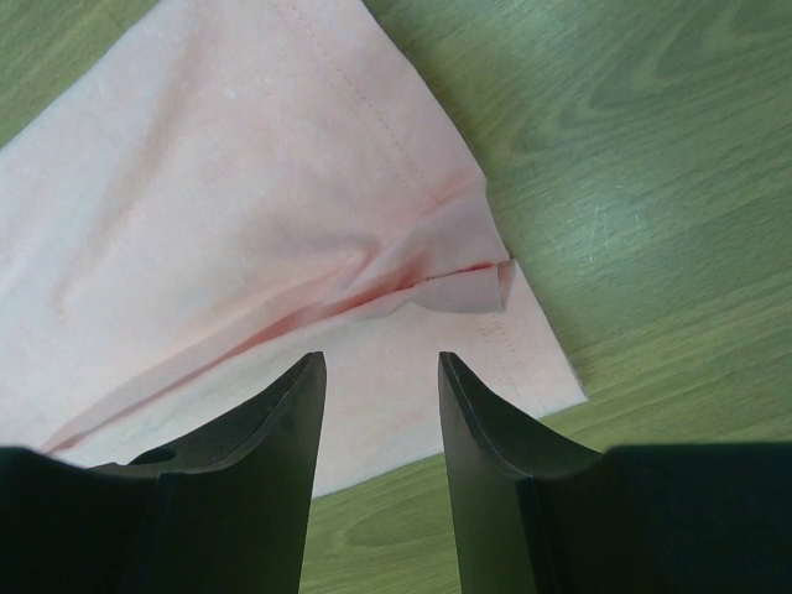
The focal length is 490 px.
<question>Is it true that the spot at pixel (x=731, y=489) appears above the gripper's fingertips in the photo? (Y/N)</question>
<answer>N</answer>
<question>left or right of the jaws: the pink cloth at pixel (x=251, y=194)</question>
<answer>left</answer>
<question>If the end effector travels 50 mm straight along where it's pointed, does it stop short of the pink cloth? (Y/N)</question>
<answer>Y</answer>
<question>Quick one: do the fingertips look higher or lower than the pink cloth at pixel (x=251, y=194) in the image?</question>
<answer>lower</answer>
